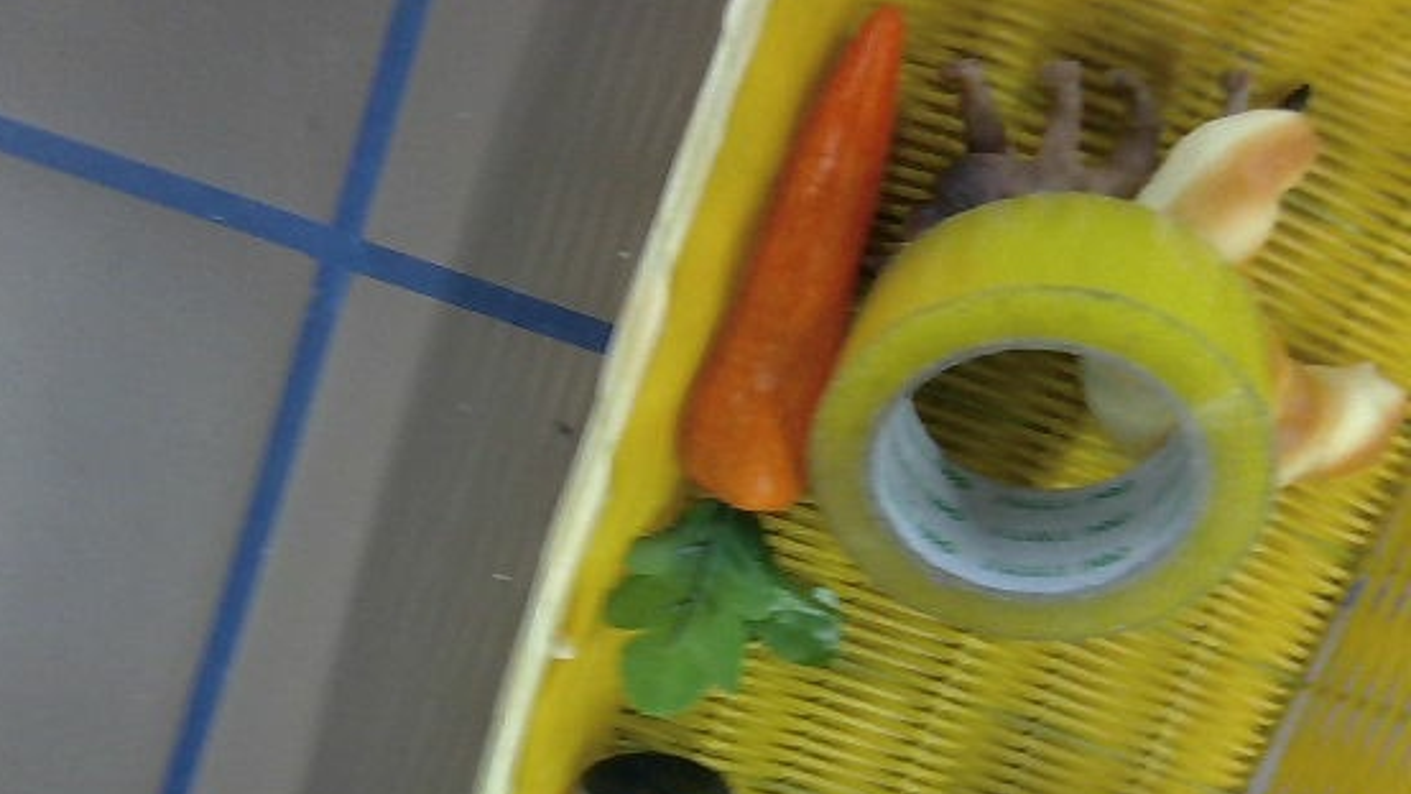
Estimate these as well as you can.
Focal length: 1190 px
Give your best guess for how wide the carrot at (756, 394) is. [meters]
0.030 m
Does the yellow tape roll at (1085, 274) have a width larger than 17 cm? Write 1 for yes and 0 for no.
0
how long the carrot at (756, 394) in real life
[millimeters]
134 mm
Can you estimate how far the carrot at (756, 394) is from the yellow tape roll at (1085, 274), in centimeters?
9.2 cm
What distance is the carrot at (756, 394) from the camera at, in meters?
0.333 m
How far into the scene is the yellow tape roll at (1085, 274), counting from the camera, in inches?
10.8 in
